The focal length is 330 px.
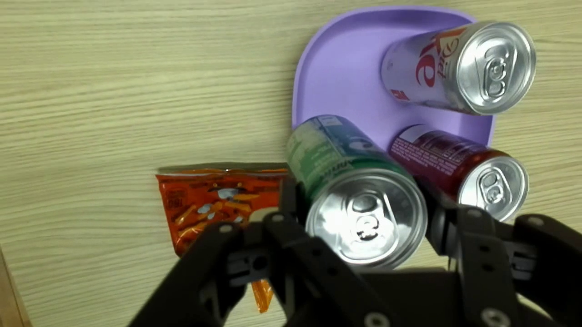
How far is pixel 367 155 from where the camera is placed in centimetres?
14.8

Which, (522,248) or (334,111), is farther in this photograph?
(334,111)

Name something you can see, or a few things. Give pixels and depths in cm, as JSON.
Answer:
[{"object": "purple tray", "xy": [340, 73], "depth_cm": 28.7}, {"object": "dark red can", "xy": [448, 165], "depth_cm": 23.5}, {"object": "green soda can", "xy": [336, 155], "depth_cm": 15.4}]

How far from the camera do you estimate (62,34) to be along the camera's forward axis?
0.246 metres

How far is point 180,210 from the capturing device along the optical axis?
0.266 m

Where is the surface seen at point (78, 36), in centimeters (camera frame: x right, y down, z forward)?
(-16.1, -9.3, 24.9)

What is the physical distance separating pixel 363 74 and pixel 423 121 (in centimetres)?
7.8

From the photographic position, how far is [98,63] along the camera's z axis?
0.841 feet

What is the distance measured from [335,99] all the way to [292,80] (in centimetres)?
4.2

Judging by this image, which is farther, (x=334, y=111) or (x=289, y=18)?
(x=334, y=111)

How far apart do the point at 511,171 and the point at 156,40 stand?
0.904 feet

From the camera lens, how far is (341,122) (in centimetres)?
19.6

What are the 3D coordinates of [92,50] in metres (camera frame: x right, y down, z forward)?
(-0.154, -0.083, 0.253)

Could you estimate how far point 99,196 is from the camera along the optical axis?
0.285m

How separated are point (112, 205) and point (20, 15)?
0.515 feet

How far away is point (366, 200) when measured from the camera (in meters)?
0.144

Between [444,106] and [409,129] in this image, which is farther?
[409,129]

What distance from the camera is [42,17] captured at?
9.48 inches
